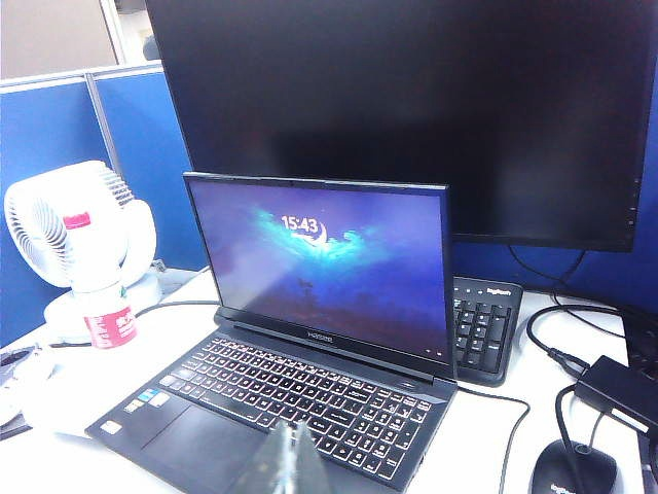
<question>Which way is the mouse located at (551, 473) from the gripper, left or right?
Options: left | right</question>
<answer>right</answer>
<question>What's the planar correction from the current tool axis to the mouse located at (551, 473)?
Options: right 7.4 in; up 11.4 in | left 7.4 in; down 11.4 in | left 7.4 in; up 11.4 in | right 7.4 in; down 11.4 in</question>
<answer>right 7.4 in; down 11.4 in</answer>
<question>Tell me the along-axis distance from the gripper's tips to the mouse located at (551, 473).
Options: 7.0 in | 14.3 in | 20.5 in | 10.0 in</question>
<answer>7.0 in</answer>
